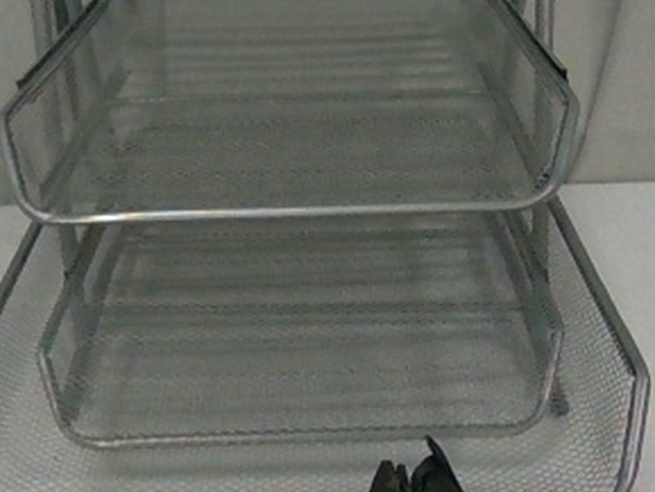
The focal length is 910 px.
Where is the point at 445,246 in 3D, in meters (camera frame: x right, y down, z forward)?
(0.088, 0.000, 0.684)

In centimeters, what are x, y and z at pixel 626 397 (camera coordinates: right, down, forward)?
(11.1, 5.6, 33.6)

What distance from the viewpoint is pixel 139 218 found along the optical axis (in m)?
0.397

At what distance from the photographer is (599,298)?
1.201 feet

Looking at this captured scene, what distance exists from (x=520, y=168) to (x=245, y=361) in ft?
0.690

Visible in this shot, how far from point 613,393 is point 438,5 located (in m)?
0.417

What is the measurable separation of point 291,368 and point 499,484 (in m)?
0.232

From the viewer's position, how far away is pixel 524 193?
1.362 feet

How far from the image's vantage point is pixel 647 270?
65.7 centimetres

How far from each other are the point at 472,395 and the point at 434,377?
27mm

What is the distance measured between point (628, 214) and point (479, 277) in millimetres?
166

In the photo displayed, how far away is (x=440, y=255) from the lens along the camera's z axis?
0.674m

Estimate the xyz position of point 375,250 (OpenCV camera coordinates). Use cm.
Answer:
(3.5, 0.4, 67.9)

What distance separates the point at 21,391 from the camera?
38.6 centimetres

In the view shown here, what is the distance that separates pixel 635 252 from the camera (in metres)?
0.680

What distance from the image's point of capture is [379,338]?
22.99 inches

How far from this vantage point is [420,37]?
0.700 m
